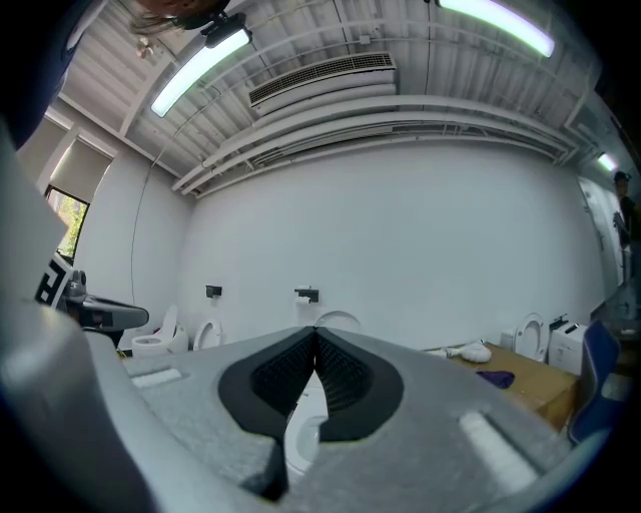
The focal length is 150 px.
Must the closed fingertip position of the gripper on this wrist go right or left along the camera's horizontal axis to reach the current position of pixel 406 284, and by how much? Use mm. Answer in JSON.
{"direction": "right", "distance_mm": 630}

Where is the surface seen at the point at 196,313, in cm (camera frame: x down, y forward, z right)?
(72.0, 152.3, -151.3)

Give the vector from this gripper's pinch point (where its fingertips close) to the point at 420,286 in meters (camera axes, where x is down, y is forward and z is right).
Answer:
(0.166, 0.842, 0.727)

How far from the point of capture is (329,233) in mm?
1247

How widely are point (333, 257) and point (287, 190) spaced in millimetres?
866

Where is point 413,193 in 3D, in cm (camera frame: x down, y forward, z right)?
(-51.7, 110.6, 79.6)

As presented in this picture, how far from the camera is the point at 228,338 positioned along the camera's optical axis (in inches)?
51.40

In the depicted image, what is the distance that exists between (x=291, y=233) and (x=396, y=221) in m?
0.889

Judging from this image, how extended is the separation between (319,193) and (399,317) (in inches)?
48.27

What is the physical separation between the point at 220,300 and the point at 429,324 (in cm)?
191.0

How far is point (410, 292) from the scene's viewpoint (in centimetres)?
96.2

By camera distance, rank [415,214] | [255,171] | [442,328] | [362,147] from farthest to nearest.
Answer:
[255,171] → [362,147] → [415,214] → [442,328]

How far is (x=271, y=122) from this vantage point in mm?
1114

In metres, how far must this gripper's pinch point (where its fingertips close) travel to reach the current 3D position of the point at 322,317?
0.867

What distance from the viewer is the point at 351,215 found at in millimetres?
1227

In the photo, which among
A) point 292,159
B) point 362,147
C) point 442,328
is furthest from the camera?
point 292,159

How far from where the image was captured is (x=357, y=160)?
1.341 metres

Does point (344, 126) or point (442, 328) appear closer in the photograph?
point (442, 328)

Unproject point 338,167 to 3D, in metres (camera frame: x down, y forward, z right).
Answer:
(-0.872, 1.385, 0.194)

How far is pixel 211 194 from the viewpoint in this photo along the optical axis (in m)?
1.975

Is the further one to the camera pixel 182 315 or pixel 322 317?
pixel 182 315

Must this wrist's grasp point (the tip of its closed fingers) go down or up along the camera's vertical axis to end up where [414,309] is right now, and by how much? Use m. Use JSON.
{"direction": "down", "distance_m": 0.324}

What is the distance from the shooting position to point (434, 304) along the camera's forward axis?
2.917 feet

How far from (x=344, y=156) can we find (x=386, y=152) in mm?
427

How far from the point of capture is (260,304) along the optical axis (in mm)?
1282

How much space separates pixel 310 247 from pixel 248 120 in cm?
159.3
